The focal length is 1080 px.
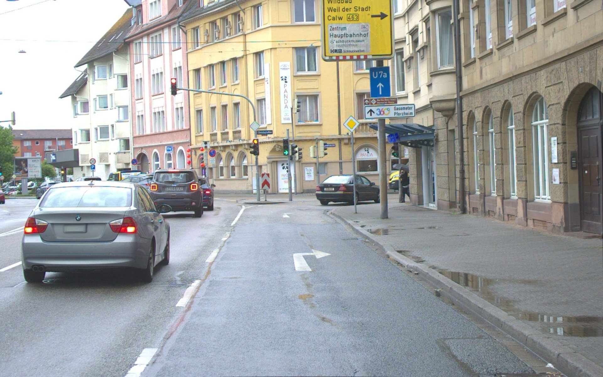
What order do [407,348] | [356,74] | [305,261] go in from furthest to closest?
1. [356,74]
2. [305,261]
3. [407,348]

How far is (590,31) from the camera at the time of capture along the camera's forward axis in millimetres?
19412

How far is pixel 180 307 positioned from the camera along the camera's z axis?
12243mm

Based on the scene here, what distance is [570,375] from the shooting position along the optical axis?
323 inches

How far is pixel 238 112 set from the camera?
78921 mm

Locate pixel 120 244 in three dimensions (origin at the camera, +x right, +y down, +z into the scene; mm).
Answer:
(-2285, 763, 13714)

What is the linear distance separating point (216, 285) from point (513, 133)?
13922 millimetres

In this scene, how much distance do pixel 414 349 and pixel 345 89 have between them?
208 feet

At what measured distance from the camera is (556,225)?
2249cm

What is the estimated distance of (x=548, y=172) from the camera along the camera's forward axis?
2381cm

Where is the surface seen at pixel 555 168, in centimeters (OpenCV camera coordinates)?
(550, -35, 2310)

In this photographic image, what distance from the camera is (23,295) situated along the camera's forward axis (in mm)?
13309

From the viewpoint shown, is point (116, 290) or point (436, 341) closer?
point (436, 341)

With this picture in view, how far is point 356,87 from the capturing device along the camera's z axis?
71.8 m

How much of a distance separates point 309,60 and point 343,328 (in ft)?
205

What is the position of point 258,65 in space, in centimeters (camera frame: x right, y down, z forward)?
(-289, -834, 7577)

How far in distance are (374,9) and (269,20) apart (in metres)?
45.2

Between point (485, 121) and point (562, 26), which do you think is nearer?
point (562, 26)

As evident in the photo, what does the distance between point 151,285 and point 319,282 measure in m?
2.30

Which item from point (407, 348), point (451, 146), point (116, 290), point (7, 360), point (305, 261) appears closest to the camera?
point (7, 360)

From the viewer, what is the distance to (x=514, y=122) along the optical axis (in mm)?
26274

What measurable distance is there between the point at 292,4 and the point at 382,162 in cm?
1434

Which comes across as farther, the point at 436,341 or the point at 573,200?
the point at 573,200
